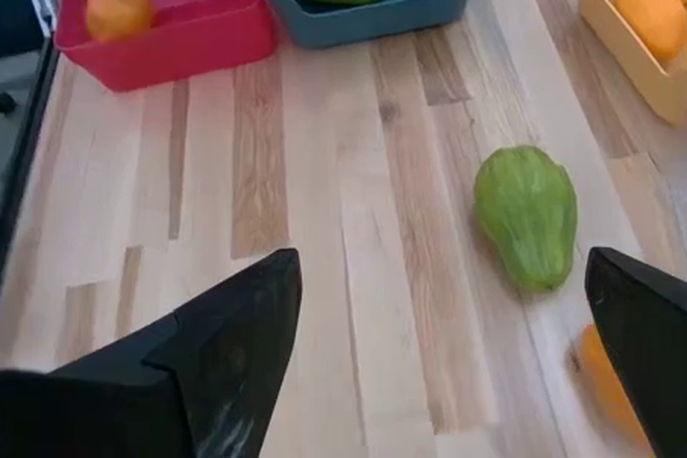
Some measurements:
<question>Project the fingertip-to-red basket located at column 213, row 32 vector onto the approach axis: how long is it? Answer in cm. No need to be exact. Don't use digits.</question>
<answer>thirty-seven centimetres</answer>
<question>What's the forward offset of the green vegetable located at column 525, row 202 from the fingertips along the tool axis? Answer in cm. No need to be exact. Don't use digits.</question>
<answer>twenty-two centimetres</answer>
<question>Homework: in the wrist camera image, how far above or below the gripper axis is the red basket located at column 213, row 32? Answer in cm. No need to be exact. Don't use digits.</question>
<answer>up by three centimetres</answer>
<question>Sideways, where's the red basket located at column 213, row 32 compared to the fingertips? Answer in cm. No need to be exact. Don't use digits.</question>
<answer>left by eighteen centimetres</answer>
